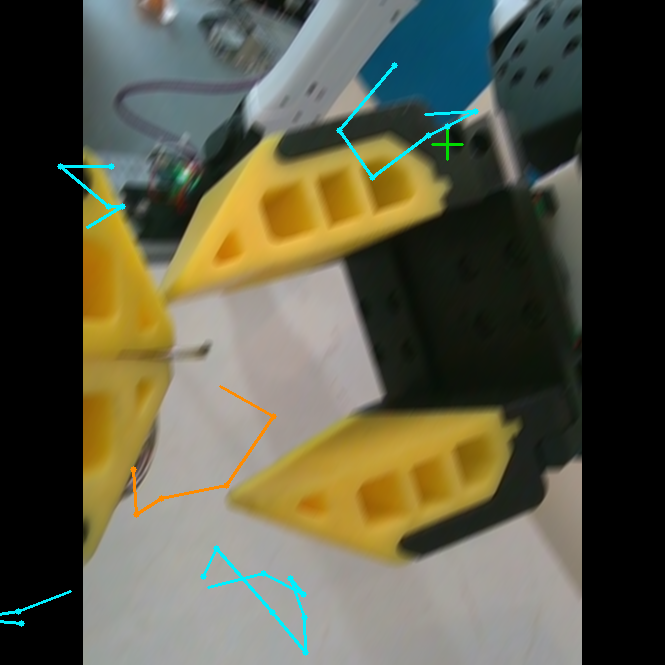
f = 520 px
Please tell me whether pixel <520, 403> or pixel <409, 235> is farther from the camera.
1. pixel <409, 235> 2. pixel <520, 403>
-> 1. pixel <409, 235>
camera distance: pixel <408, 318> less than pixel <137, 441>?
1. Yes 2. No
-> 2. No
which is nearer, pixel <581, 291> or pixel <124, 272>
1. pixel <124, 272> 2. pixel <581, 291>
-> 1. pixel <124, 272>
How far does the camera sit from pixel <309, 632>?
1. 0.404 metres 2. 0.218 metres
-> 1. 0.404 metres
